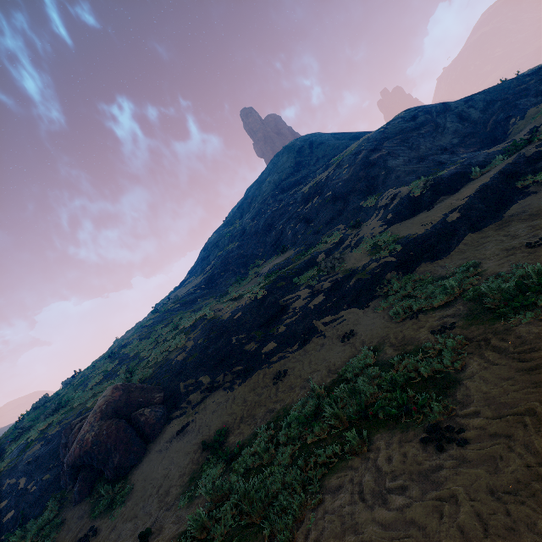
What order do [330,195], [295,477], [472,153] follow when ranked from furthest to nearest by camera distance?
[330,195] → [472,153] → [295,477]

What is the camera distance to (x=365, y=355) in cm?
725

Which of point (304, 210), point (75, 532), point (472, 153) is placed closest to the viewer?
point (75, 532)

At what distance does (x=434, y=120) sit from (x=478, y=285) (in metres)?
22.4

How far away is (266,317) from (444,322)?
8.37m

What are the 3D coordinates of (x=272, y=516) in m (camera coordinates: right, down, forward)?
(0.02, 3.37, 3.72)

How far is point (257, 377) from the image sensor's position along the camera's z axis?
34.0 feet

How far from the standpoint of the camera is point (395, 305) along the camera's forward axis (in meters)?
8.93

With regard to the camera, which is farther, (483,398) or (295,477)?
(295,477)

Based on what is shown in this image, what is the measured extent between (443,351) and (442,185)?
12.4 meters

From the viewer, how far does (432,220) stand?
11961 mm

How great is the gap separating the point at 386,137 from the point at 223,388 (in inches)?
929

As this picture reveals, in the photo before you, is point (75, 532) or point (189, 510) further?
point (75, 532)

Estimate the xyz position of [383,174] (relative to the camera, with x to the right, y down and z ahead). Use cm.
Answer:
(815, -704, 1969)

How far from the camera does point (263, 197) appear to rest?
3597 cm

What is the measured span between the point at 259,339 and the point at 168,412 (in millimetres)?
4802

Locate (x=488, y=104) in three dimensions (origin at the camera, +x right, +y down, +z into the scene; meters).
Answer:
(17.61, -13.49, 21.97)

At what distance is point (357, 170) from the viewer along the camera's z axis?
70.7 ft

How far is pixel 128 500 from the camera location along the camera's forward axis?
809cm

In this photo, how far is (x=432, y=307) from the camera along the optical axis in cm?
749

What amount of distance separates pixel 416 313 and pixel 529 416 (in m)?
4.76

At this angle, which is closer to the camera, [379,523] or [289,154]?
[379,523]

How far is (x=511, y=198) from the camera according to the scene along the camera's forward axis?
10656mm
